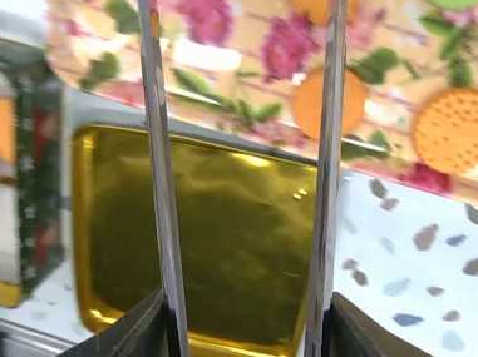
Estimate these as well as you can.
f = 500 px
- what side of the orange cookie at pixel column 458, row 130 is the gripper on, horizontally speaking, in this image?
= left
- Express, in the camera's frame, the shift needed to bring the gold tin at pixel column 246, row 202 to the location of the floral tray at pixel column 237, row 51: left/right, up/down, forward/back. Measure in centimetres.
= left by 0.4, up by 8.2, back by 4.8
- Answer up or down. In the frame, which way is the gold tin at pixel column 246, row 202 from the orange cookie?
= down
